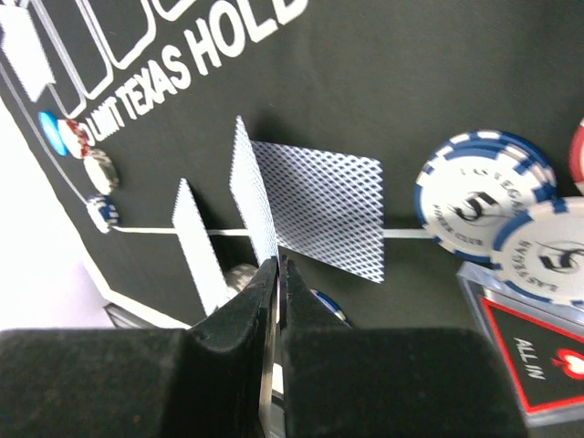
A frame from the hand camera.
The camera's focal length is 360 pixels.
### The spot at 494,209 is it farther from camera than the spot at 194,52?
nope

### The spot at 413,375 is it farther from camera than the spot at 452,227?
nope

### The spot at 234,99 is it farther from camera than the spot at 124,143?
nope

### Camera distance of the spot at 410,130? (in cm) Digits only.
12.6

### What is the direct line distance between the spot at 494,209 and the spot at 410,130? (in cm) Digits only.
3.9

### How distant is the spot at 413,375 from the spot at 234,99? (in cm) Digits only.
17.2

